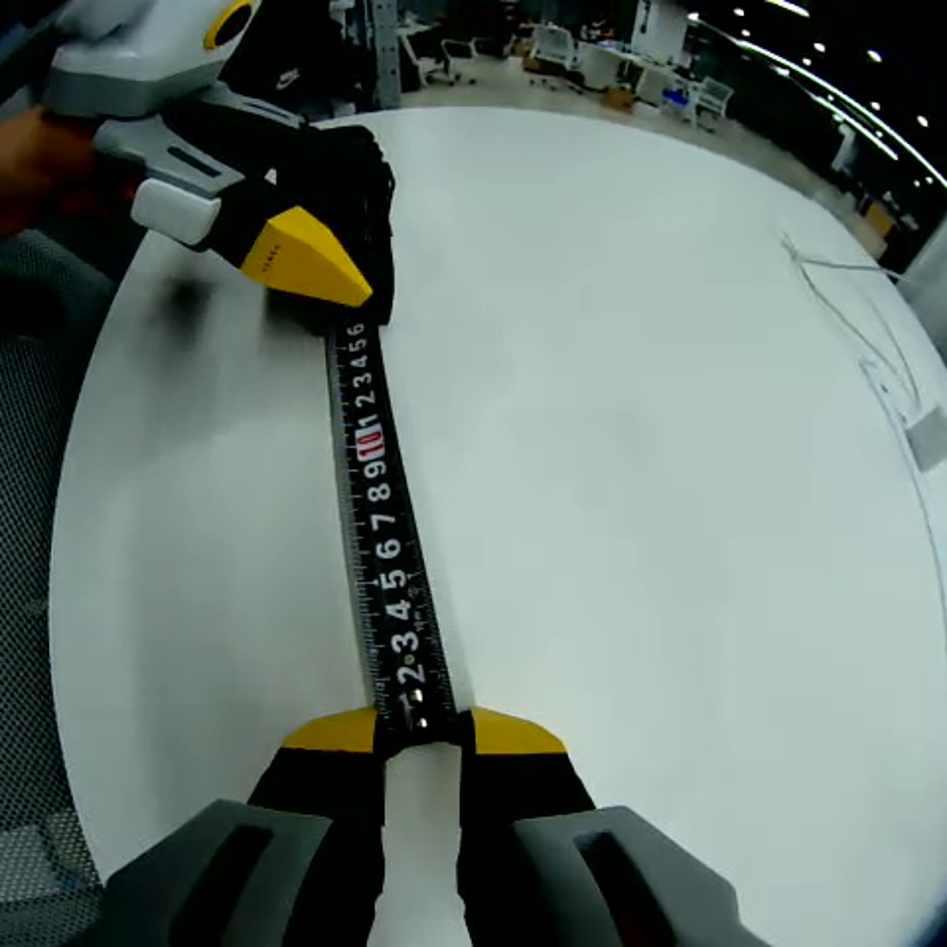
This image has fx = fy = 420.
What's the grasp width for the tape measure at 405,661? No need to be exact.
It measures about 2 cm.
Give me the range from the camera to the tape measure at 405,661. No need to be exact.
Somewhere near 11 cm.
